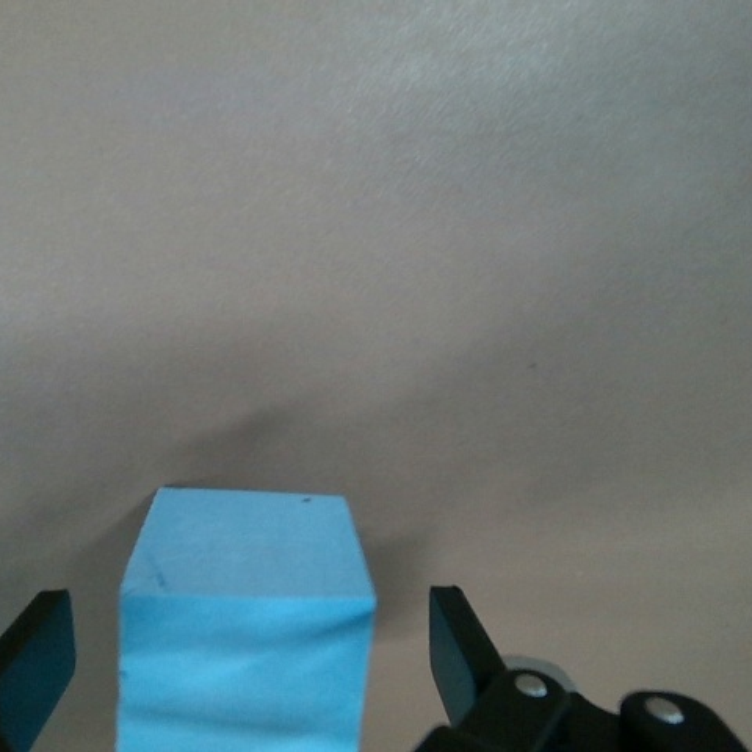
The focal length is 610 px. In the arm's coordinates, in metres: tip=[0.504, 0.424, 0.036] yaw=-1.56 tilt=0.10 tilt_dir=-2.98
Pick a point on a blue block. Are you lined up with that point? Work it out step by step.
Blue block: at (248, 596)
Going straight down, the gripper lands at: (252, 599)
Offset right in the image ≈ 0.000 m
Offset up in the image ≈ 0.017 m
Image right, in the arm's axes = (cos(yaw), sin(yaw)) = (cos(-1.56), sin(-1.56)) = (0.011, -1.000)
Image up, in the arm's axes = (-sin(yaw), cos(yaw)) = (1.000, 0.011)
Move = offset right · image right + offset up · image up = 0.000 · (0.011, -1.000) + 0.017 · (1.000, 0.011) = (0.017, 0.000) m
New position = tip + move = (0.504, 0.424) + (0.017, 0.000) = (0.521, 0.424) m
Length of the move = √(0.017² + 0.000²) = 0.017 m
Lined up (within 0.02 m)? 0.017 < 0.02, so yes
